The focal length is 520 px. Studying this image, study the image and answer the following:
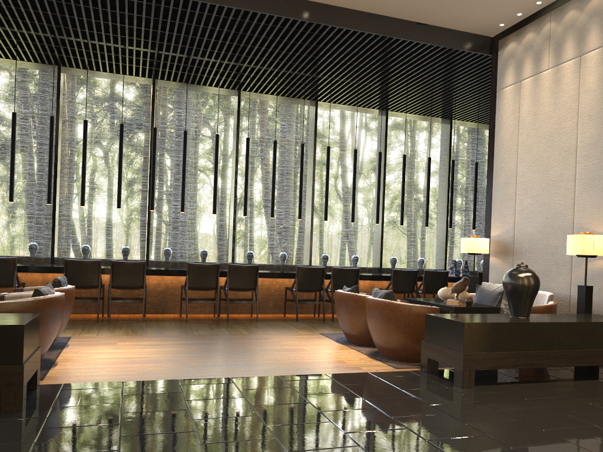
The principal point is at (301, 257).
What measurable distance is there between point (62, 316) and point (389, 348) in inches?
117

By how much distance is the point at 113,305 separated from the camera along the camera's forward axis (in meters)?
7.76

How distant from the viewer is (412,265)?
2540 centimetres

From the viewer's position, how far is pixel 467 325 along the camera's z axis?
4114 millimetres

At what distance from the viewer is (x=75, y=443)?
264cm

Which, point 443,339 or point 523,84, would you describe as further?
point 523,84

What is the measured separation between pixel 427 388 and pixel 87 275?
15.9ft

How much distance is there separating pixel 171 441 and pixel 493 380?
9.36ft

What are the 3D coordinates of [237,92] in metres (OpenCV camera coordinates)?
(-1.18, -3.02, 9.58)

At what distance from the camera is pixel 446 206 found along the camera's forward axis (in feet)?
35.9

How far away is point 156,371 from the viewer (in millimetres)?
4275

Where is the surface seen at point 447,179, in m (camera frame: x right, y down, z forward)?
(3.06, -1.61, 10.90)

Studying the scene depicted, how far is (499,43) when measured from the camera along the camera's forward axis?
7.28m

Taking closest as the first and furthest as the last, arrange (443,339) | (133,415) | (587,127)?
(133,415)
(443,339)
(587,127)

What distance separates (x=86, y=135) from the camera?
25.0 feet

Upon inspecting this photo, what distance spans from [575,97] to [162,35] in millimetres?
5665

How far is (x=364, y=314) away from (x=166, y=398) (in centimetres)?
276

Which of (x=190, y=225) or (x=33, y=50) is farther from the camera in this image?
(x=190, y=225)

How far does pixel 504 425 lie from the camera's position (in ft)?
10.5

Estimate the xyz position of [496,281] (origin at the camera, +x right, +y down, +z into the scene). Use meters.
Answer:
(2.67, 0.33, 7.16)

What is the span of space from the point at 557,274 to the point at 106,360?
16.5ft

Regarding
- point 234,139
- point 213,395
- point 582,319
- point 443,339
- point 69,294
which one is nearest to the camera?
point 213,395

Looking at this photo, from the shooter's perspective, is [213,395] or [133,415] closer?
[133,415]
